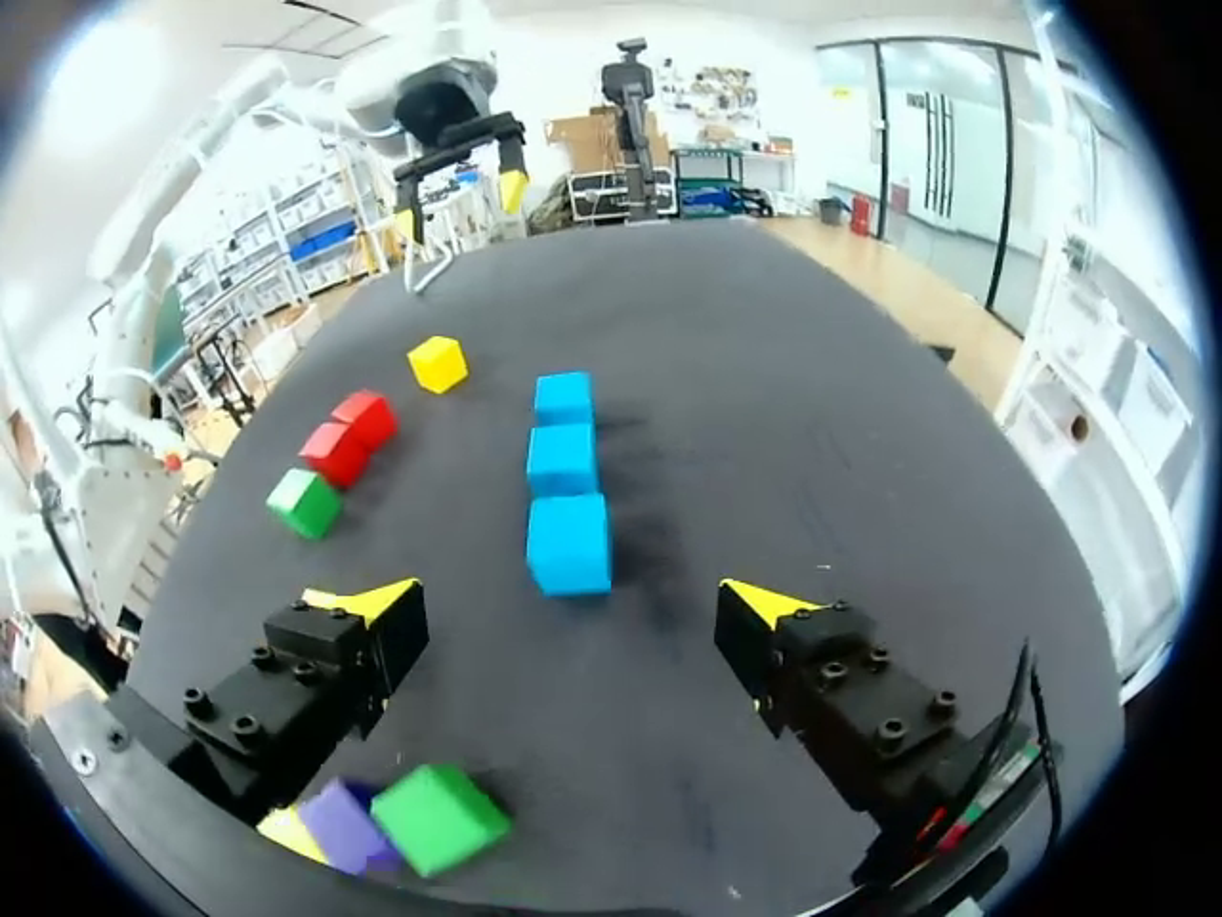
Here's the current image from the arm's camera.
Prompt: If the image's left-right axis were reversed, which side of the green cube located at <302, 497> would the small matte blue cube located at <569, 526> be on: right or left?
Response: left

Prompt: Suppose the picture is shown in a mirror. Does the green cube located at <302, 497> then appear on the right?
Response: yes

